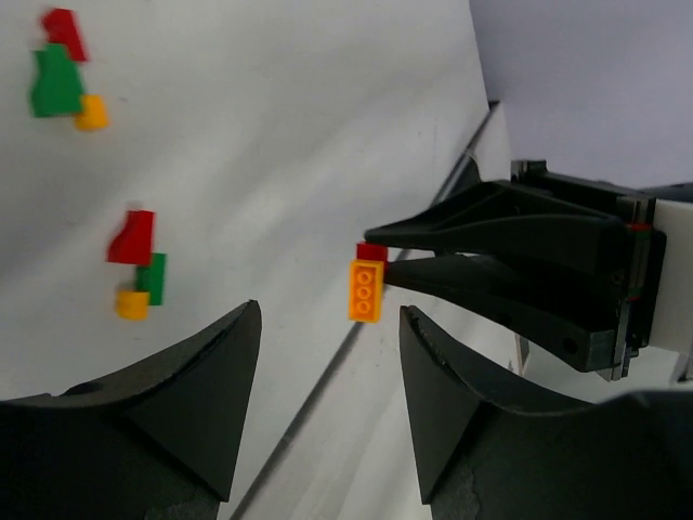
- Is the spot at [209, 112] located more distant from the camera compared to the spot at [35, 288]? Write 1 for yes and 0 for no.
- 1
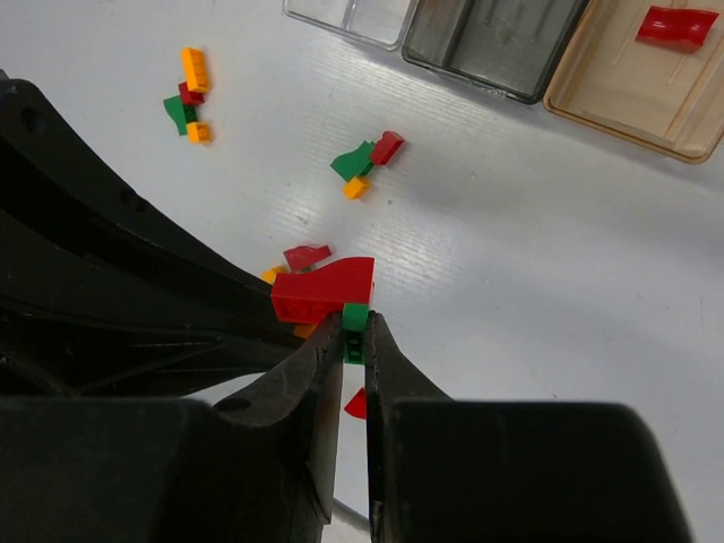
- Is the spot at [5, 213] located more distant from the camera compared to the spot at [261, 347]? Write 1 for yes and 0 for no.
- 0
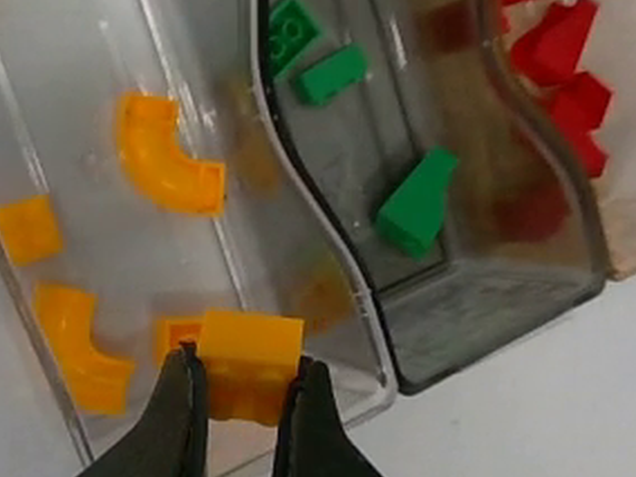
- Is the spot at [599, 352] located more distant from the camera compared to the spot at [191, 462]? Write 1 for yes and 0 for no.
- 1
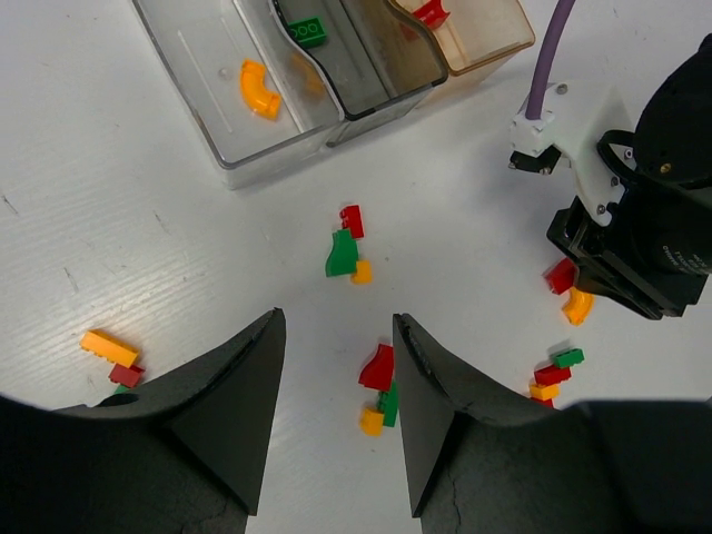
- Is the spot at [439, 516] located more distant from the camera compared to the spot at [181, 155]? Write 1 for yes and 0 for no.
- 0
